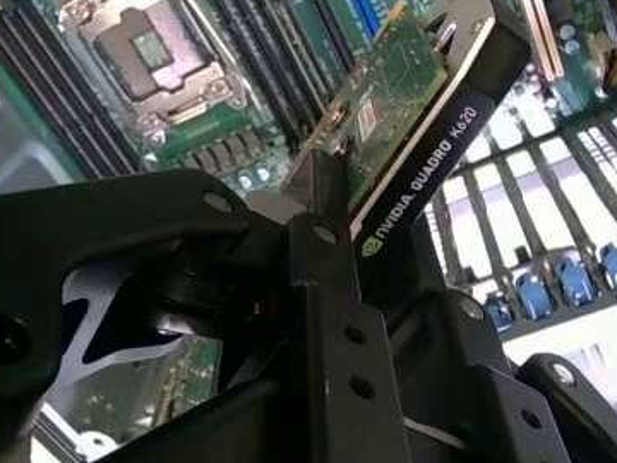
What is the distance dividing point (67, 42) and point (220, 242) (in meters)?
0.310

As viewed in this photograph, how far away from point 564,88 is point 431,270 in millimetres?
293

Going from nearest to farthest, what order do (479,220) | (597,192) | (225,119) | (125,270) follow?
(125,270), (597,192), (479,220), (225,119)

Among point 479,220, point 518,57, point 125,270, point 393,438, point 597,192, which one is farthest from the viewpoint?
point 479,220

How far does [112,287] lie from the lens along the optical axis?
9.8cm

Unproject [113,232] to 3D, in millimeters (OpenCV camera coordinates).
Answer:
(-27, 0, 95)

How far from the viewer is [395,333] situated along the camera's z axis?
12.5 centimetres

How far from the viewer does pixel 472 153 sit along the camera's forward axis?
1.324 ft

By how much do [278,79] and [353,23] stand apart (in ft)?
0.172

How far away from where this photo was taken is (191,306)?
112mm

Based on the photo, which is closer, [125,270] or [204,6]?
[125,270]

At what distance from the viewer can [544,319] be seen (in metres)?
0.293

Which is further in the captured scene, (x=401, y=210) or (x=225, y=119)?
(x=225, y=119)

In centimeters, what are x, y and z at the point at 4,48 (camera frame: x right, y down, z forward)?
(-16.9, -10.1, 38.0)

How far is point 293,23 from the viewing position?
36.5 cm

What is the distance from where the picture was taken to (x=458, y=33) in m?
0.129

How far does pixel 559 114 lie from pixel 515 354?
0.165 m

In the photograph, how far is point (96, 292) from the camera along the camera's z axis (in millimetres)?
96

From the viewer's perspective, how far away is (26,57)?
0.381 metres

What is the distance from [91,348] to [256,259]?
1.23 inches

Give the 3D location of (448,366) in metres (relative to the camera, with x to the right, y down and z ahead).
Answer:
(0.022, 0.021, 0.105)

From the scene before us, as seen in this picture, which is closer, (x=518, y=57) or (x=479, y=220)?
(x=518, y=57)
